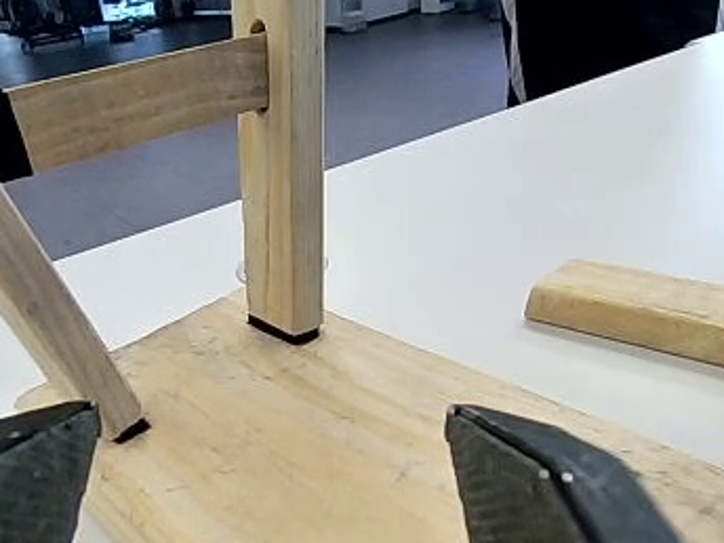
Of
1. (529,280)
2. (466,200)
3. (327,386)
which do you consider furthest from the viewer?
(466,200)

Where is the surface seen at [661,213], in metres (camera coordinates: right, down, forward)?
(0.186, -0.033, 0.441)

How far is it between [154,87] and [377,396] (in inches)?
5.28

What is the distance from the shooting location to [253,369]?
259 mm

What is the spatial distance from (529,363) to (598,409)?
0.135 feet

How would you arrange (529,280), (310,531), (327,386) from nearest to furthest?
(310,531)
(327,386)
(529,280)

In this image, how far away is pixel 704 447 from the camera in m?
0.244

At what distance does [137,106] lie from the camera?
223mm

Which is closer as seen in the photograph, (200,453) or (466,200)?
(200,453)

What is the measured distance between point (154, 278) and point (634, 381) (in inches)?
11.07

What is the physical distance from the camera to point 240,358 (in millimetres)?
268

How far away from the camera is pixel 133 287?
15.66 inches

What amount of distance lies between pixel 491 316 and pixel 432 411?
0.123 metres

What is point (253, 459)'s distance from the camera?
0.680 ft

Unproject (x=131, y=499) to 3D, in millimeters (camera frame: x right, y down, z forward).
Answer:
(-74, 73, 191)

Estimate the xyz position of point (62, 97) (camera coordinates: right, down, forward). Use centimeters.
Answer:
(-9.5, -5.4, 20.5)

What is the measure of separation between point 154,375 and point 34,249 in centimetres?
8.8

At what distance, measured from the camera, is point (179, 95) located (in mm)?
233

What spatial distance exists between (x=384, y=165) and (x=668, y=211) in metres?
0.224

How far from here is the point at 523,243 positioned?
16.36 inches

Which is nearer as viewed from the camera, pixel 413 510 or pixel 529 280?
pixel 413 510

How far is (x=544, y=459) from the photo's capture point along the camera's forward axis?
0.235ft

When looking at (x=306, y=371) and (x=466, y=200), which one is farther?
(x=466, y=200)
